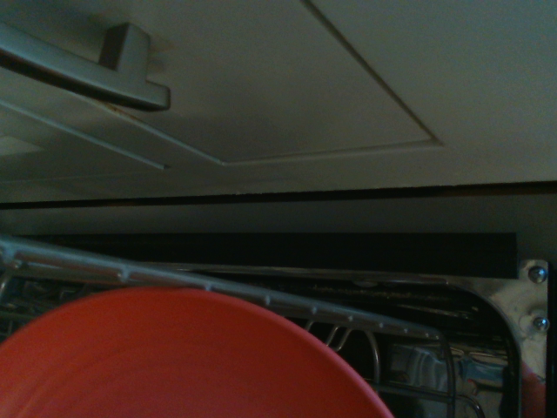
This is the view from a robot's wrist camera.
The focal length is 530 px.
How long would a straight line from the point at (362, 283) to the point at (418, 165) be? [cm] Leave out the unit.
Answer:
12.5
What's the distance between the point at (79, 88) and the cabinet handle seen at (88, 73)? [cm] Leave out the unit.
Answer:
0.6
Estimate the distance between the camera and the point at (166, 140). [cm] Leave out the unit.
Answer:
27.1
Between the point at (362, 283) and the cabinet handle seen at (88, 73), what's closest to the camera?
Answer:
cabinet handle seen at (88, 73)
how far the point at (263, 273) from the point at (166, 140)
[cm] Leave out the unit.
Answer:
15.7
whether the point at (384, 201) is farther from the viewer than the point at (79, 88)
(yes/no)
Answer:
yes
